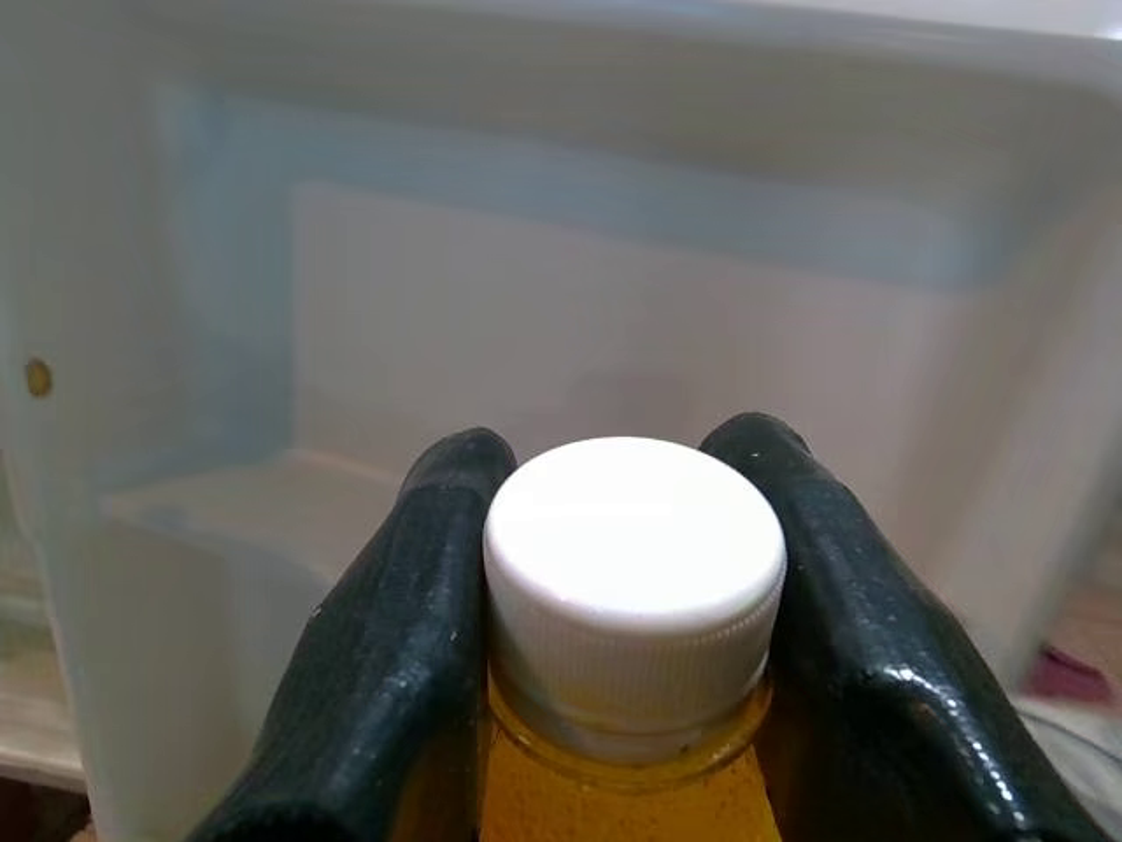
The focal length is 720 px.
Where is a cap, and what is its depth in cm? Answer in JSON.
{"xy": [637, 556], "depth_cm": 6.3}
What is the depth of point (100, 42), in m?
0.240
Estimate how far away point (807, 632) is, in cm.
6.2
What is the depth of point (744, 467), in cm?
8.1
